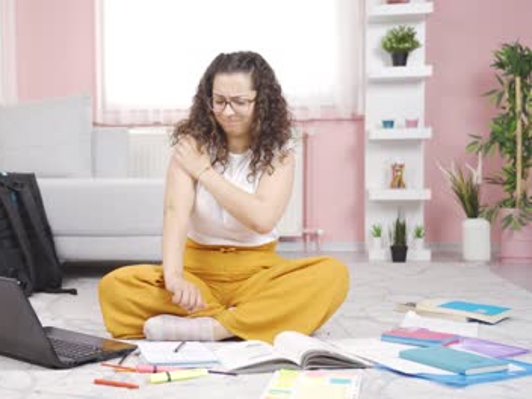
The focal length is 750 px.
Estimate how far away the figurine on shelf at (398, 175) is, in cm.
403.5
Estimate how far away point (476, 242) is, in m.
3.795
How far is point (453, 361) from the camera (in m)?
1.588
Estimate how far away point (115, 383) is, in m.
1.521
